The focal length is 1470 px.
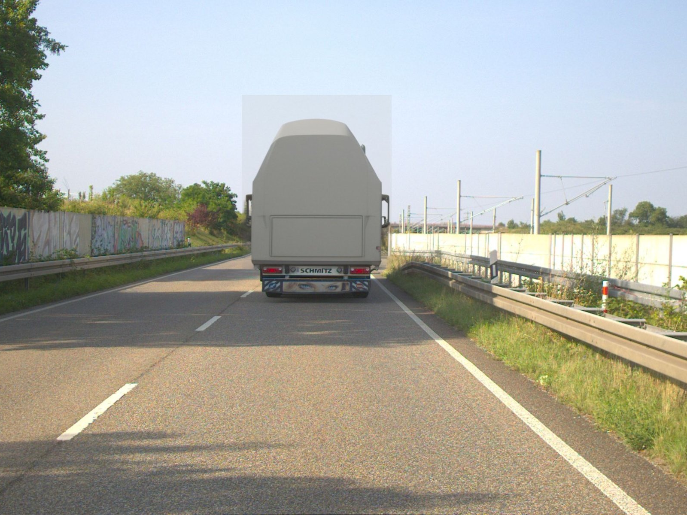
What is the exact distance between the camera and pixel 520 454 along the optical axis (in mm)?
10160

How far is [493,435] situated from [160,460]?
8.72ft

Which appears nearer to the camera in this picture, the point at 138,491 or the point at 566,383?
the point at 138,491

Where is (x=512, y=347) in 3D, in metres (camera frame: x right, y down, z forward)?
(2.10, 1.11, 18.28)

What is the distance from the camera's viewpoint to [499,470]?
937cm

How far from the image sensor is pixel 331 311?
28.1 meters

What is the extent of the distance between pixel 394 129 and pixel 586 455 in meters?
21.1

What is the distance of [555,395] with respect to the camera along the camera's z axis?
45.7 feet

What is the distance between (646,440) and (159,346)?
9.97m

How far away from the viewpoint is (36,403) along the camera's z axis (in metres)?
12.7

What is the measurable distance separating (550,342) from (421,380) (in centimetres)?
319

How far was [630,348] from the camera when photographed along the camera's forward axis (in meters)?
12.8

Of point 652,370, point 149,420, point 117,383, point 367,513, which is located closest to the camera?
point 367,513

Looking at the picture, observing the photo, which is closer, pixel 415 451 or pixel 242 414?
pixel 415 451

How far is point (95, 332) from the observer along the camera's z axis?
71.2 feet

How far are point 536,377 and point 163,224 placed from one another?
2401 inches

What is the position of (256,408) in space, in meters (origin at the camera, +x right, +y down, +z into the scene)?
(-0.75, 1.29, 12.58)

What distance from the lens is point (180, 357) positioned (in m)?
17.5

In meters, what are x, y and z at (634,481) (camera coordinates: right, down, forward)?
(1.77, 1.35, 8.96)

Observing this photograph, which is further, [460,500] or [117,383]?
[117,383]

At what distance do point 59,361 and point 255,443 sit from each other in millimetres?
6663

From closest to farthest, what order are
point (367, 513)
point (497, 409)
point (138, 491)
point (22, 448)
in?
1. point (367, 513)
2. point (138, 491)
3. point (22, 448)
4. point (497, 409)

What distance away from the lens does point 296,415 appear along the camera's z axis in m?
12.2
